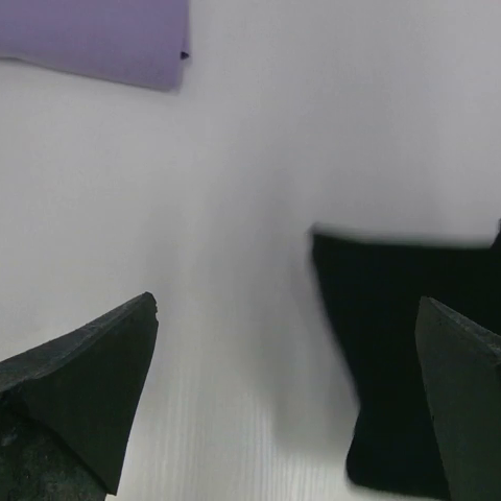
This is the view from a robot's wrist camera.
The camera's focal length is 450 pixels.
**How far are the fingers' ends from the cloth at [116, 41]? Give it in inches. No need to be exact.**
11

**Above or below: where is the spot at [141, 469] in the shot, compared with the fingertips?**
below

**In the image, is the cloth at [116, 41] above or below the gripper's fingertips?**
above

